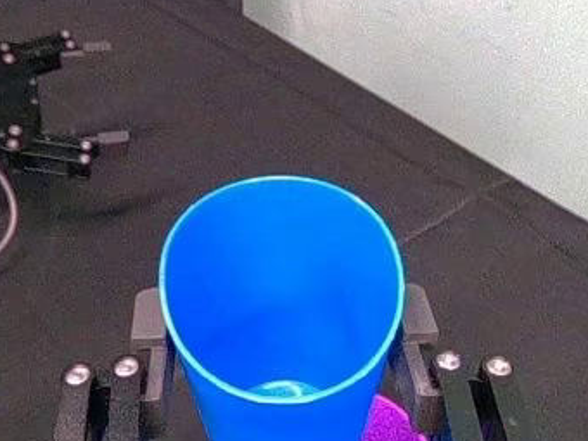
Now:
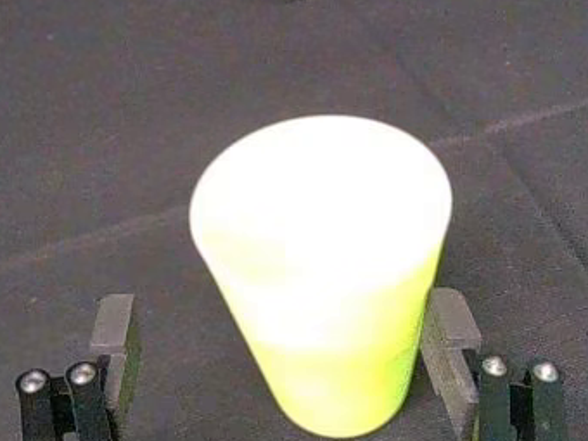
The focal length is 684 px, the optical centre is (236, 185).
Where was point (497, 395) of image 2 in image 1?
on the gripper
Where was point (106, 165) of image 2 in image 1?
out of view
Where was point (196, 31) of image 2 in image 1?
out of view
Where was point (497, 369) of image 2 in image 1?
on the gripper
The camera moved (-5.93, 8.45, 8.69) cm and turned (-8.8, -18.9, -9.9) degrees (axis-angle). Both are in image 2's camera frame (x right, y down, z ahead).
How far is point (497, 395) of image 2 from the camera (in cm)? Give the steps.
Same point in image 1: it moves with the camera, so can't triangulate
Depth by eye: about 15.3 cm
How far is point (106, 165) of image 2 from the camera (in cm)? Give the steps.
Same point in image 1: out of view, so can't triangulate
Depth by eye: about 31.3 cm
